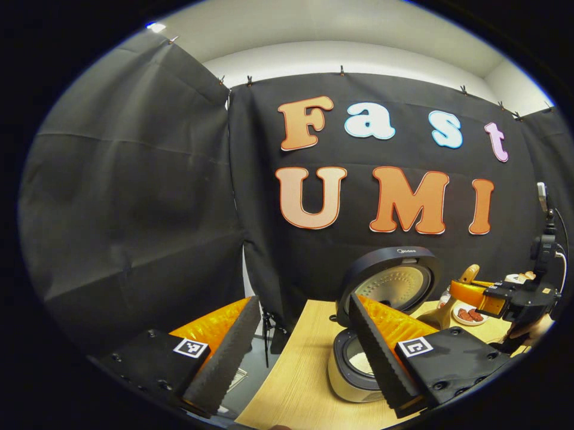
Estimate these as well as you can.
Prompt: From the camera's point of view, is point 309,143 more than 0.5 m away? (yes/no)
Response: Yes

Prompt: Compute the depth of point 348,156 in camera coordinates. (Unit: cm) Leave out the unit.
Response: 78.1

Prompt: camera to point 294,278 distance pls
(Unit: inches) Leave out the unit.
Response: 39.2

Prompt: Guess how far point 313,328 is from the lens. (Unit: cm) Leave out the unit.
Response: 60.6

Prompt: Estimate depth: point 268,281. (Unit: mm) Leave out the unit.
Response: 1048

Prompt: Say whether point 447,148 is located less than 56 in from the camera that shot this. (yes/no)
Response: Yes

